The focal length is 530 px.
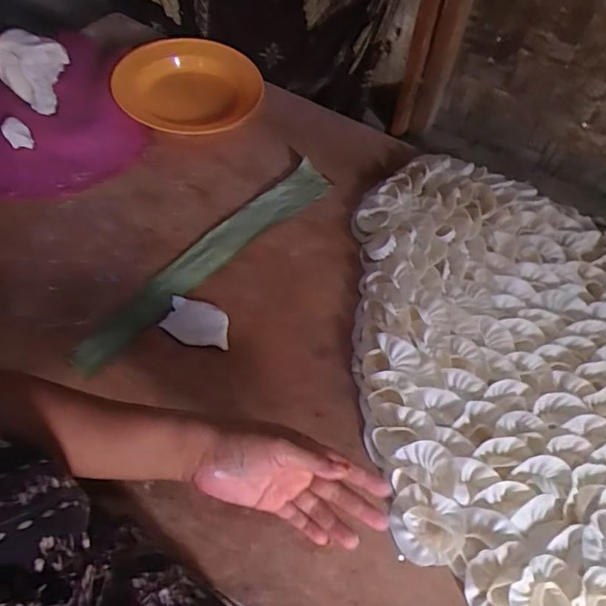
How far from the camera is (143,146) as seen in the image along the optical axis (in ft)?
2.475

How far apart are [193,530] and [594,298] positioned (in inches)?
20.90

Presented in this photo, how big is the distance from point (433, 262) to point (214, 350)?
0.289m

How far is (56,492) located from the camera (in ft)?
1.080

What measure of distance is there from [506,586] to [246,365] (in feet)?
1.091

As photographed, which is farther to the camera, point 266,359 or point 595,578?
point 266,359

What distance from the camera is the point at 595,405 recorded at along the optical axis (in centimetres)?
58.0

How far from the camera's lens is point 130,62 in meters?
0.834

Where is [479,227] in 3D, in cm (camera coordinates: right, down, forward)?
(23.4, -10.0, 70.2)

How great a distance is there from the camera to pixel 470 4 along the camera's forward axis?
0.784 meters

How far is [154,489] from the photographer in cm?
53.5

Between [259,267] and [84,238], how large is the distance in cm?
22.4

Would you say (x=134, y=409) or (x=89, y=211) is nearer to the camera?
(x=134, y=409)

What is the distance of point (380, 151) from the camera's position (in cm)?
79.9

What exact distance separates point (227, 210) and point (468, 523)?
0.483 meters

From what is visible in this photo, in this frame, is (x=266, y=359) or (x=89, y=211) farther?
(x=89, y=211)

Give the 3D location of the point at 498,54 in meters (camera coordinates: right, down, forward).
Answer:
(0.318, -0.403, 0.852)

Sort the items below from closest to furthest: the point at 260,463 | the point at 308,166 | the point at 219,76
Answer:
the point at 260,463 < the point at 308,166 < the point at 219,76

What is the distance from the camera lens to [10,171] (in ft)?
2.352

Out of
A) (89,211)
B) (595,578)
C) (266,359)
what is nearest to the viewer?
(595,578)

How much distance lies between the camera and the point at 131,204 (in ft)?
2.354

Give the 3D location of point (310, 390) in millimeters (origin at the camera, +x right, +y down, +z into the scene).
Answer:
(8, 98, 594)

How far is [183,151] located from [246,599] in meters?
0.582
